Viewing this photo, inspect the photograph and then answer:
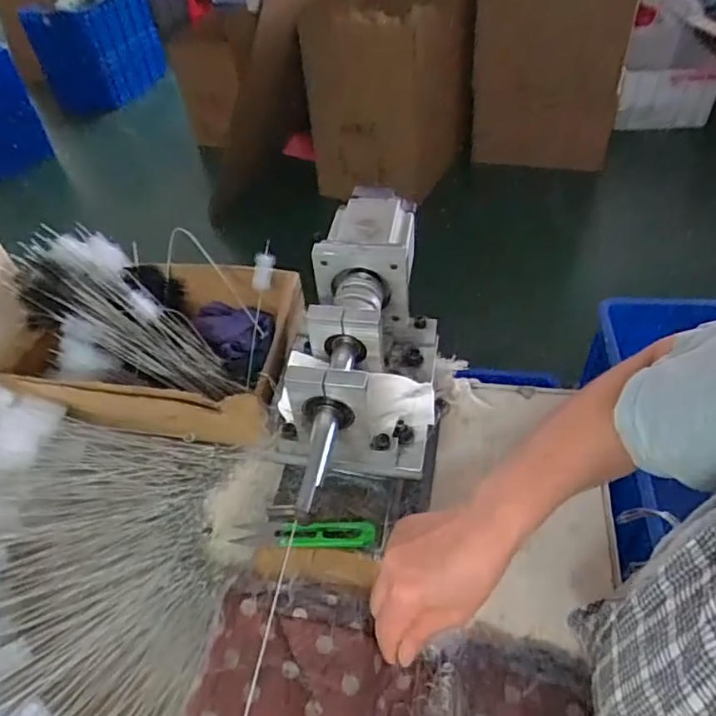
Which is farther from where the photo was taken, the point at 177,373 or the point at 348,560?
the point at 177,373

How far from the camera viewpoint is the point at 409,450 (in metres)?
0.479

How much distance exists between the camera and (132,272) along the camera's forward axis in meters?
0.634

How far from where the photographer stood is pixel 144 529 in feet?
1.683

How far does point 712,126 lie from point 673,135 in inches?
6.02

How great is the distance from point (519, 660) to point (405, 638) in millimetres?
105

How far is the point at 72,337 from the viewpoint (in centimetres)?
60.0

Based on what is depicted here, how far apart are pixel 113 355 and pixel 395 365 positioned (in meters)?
0.304

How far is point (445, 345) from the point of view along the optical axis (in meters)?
2.518

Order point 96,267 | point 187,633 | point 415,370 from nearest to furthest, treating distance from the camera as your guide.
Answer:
point 187,633
point 415,370
point 96,267

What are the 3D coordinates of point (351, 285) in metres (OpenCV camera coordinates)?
(-0.006, -0.066, 0.511)

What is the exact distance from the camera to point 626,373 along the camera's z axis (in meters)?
0.422

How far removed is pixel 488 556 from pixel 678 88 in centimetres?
243.5

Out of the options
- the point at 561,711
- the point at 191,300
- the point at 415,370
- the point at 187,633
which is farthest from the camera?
the point at 191,300

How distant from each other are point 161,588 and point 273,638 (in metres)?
0.131

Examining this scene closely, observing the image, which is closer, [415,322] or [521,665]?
[521,665]

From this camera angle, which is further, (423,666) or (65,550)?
(65,550)

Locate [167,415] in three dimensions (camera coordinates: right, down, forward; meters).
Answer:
(-0.184, 0.055, 0.542)

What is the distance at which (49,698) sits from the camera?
38.4 centimetres

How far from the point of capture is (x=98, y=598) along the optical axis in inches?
17.90

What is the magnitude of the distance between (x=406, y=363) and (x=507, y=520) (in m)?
0.210

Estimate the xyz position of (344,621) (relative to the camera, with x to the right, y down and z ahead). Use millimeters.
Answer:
(-10, 189, 402)

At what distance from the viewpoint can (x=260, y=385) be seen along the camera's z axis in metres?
0.515
